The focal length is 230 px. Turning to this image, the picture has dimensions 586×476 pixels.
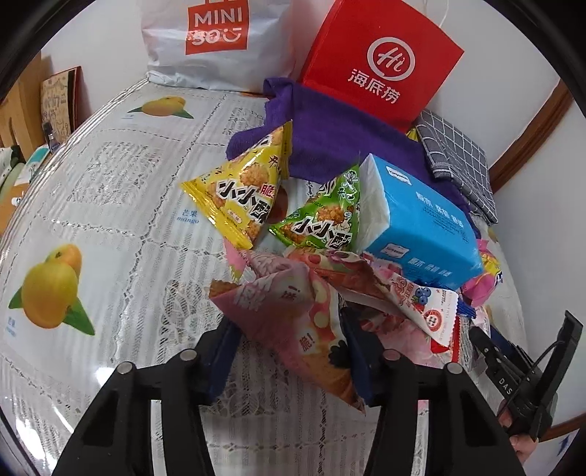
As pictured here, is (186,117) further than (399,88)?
No

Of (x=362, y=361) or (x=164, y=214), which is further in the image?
(x=164, y=214)

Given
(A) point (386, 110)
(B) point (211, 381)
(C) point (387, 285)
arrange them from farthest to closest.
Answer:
1. (A) point (386, 110)
2. (C) point (387, 285)
3. (B) point (211, 381)

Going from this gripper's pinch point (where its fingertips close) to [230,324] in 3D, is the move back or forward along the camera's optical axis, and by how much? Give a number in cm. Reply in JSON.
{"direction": "back", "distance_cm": 3.5}

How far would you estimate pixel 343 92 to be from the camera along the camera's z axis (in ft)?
0.98

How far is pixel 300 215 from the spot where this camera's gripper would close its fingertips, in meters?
0.07

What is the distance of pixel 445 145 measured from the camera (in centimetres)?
37.5

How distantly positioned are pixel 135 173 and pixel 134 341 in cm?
13.4

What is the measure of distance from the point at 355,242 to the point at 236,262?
0.09 m

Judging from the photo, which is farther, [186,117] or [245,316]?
[186,117]

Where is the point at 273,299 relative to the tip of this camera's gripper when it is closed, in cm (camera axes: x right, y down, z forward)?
(-0.6, -1.6, -3.8)

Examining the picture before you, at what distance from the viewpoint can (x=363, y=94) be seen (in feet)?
0.97

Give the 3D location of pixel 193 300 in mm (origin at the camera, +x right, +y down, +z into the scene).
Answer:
(-56, 27, 122)

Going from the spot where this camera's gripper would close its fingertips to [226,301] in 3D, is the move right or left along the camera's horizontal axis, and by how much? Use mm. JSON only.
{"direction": "left", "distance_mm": 26}

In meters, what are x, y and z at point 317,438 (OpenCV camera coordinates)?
(0.017, 0.110, 0.101)

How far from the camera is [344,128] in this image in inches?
12.18

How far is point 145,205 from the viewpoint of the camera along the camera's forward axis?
13.9cm

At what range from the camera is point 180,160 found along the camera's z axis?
0.17m

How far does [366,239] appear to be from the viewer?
157 millimetres

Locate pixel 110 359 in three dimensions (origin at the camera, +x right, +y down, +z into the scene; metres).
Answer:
(-0.099, 0.058, 0.085)

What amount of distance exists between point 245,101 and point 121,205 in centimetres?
23.4

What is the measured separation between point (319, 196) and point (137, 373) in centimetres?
14.8

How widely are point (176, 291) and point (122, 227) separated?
0.06 metres

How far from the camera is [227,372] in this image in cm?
8.1

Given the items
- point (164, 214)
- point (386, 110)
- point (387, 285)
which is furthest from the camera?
point (386, 110)

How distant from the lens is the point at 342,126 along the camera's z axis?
0.31 metres

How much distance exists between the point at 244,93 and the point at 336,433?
0.41 meters
